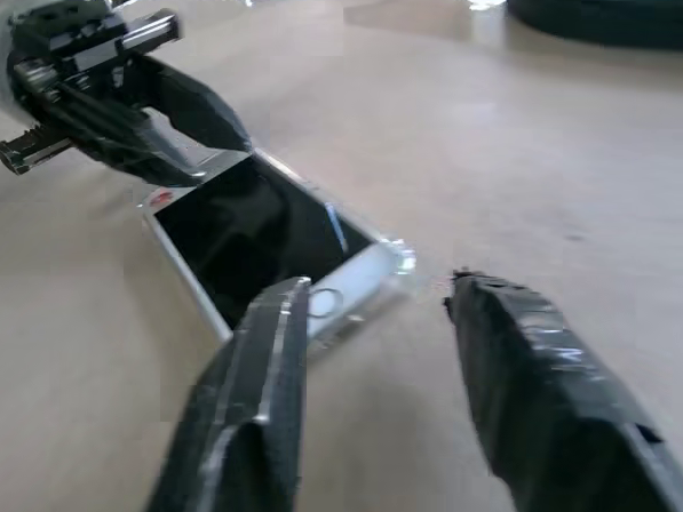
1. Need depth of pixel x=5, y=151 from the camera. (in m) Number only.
0.196
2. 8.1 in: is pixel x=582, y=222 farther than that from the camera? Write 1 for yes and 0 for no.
0
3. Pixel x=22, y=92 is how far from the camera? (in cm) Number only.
19.2
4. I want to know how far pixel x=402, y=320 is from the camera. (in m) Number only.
0.132
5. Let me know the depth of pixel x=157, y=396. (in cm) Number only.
13.8
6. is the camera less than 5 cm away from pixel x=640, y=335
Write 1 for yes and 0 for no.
0
